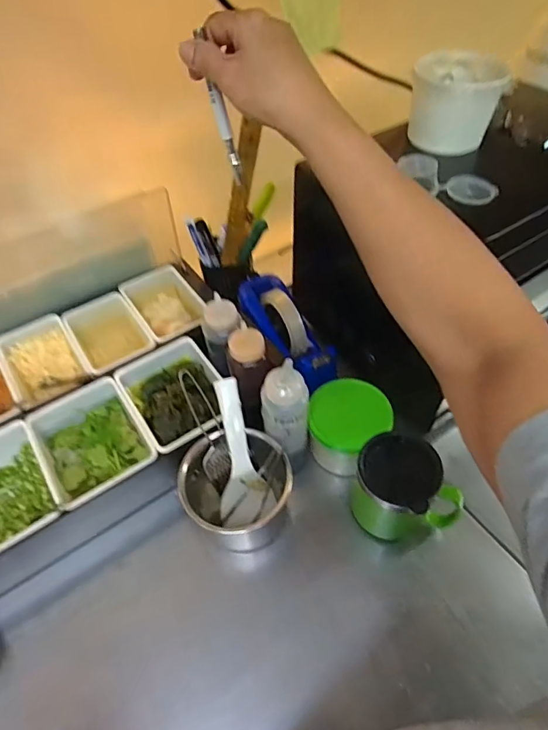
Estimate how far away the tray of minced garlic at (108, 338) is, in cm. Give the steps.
Edges: (77, 346), (139, 316)
True size ≈ 9.7 cm
Size in the image = √((139 − 77)² + (346 − 316)²) = 69 px
Focal length ≈ 460 px
Distance from the camera = focal length × true size ÷ size in the image = 460 × 9.7 ÷ 69 = 64.7 cm
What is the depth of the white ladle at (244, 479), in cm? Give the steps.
Edges: (234, 377), (242, 527)
True size ≈ 16.9 cm
Size in the image = √((242 − 234)² + (527 − 377)²) = 150 px
Distance from the camera = focal length × true size ÷ size in the image = 460 × 16.9 ÷ 150 = 51.8 cm
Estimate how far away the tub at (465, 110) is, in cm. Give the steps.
Edges: (457, 50), (457, 156)
True size ≈ 13.1 cm
Size in the image = 156 − 50 = 106 px
Distance from the camera = focal length × true size ÷ size in the image = 460 × 13.1 ÷ 106 = 56.8 cm
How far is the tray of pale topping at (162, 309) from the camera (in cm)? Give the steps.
Edges: (144, 274), (187, 332)
True size ≈ 10.9 cm
Size in the image = √((187 − 144)² + (332 − 274)²) = 72 px
Distance from the camera = focal length × true size ÷ size in the image = 460 × 10.9 ÷ 72 = 69.6 cm
